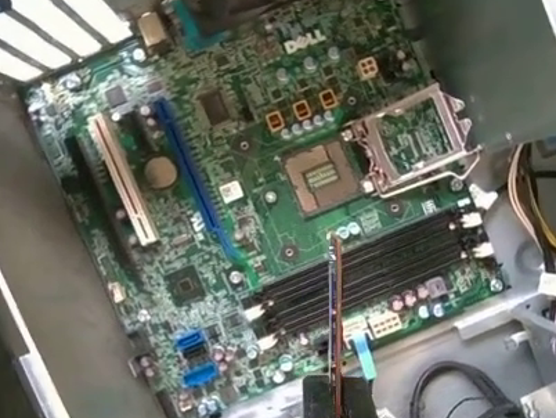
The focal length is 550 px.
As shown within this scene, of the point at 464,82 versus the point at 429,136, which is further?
the point at 429,136

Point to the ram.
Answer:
(335, 309)

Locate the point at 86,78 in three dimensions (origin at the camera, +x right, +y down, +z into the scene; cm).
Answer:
(-12.3, -8.3, 36.0)

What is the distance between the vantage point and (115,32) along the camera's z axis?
34.3 centimetres

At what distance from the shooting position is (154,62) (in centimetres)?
36.0

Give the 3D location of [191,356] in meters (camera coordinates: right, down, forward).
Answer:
(-0.057, 0.098, 0.358)

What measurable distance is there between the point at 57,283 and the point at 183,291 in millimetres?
83

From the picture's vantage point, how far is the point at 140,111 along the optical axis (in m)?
0.357

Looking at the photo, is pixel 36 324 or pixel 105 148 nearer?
pixel 36 324

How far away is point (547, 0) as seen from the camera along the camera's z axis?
214 millimetres

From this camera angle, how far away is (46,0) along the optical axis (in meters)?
0.276

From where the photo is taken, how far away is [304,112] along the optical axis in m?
0.351

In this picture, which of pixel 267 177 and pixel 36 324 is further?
pixel 267 177

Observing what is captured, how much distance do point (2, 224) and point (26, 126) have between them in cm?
10.5

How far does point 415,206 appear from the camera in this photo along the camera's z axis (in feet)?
1.173

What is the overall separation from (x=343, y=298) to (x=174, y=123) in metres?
0.155

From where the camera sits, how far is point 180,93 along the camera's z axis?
1.179ft

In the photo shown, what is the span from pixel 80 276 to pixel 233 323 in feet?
0.329
